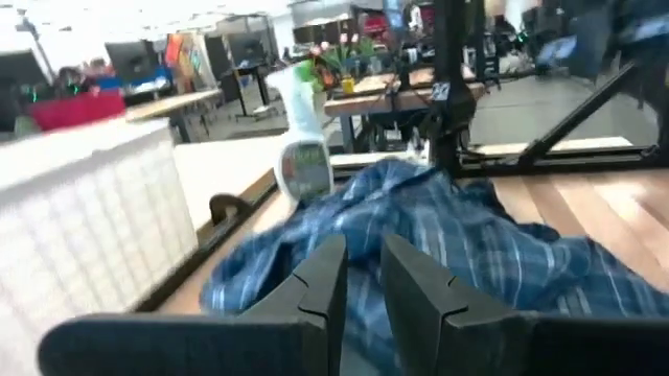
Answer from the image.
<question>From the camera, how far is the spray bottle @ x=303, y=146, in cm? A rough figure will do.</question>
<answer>63</answer>
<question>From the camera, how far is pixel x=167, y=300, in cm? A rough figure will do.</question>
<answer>47</answer>
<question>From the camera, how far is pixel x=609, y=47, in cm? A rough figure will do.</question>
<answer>33</answer>
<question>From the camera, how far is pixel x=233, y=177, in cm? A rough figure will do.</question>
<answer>91</answer>
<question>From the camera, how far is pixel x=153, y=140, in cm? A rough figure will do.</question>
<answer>48</answer>
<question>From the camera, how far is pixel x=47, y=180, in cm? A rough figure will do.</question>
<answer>35</answer>
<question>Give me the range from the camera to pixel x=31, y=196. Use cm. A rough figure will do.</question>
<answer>34</answer>
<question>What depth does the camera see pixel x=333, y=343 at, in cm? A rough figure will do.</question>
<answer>6</answer>
